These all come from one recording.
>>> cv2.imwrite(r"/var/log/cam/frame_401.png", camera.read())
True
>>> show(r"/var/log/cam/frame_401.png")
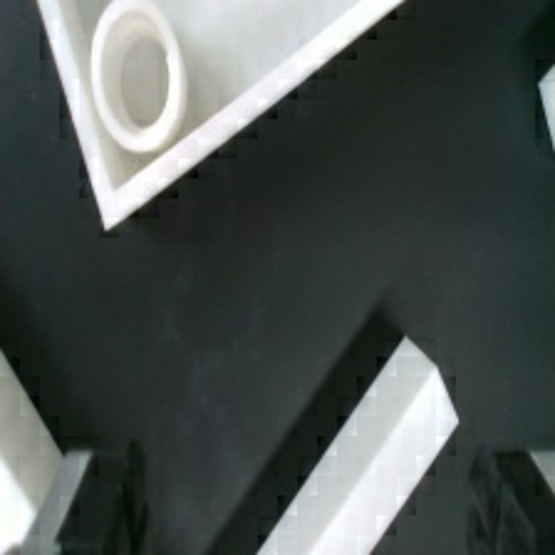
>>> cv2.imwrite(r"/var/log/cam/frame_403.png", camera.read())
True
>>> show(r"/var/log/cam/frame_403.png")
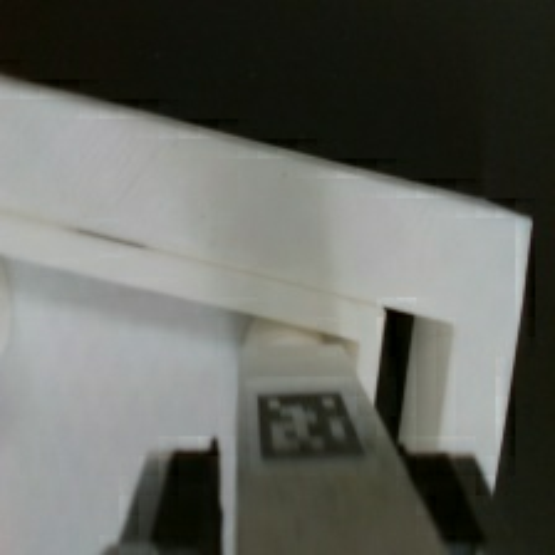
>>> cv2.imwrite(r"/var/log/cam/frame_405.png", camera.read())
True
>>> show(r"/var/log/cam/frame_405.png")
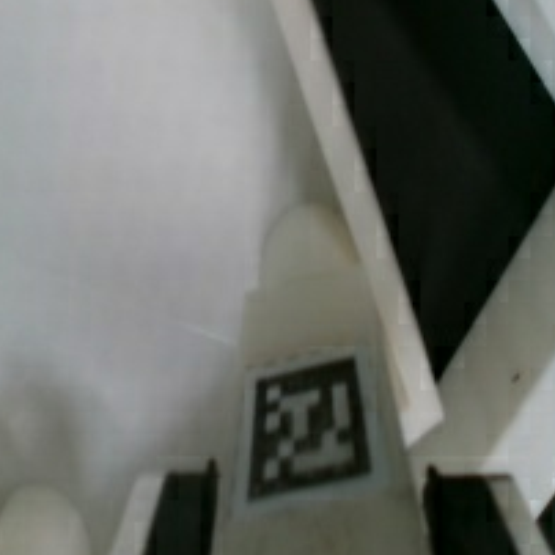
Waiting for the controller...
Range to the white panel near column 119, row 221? about 13.4 centimeters
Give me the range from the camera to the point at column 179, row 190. about 13.1 centimeters
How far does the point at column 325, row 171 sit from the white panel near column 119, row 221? about 6.3 centimeters
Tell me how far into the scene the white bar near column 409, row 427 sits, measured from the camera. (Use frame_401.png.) about 18.0 centimeters
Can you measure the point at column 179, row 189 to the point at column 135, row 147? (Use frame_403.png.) about 1.3 centimeters
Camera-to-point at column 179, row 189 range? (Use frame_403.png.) about 11.0 centimeters
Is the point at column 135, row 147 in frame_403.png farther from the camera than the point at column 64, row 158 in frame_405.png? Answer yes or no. no
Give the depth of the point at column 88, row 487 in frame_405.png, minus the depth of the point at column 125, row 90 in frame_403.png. 2.6 centimeters
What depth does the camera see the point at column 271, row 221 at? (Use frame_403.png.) about 11.2 centimeters
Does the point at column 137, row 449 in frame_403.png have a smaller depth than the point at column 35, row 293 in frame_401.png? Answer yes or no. yes
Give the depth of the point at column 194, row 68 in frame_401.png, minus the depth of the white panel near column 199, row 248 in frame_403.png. 6.3 centimeters
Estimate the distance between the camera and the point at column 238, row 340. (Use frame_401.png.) about 19.1 centimeters
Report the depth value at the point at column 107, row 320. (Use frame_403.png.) about 14.1 centimeters
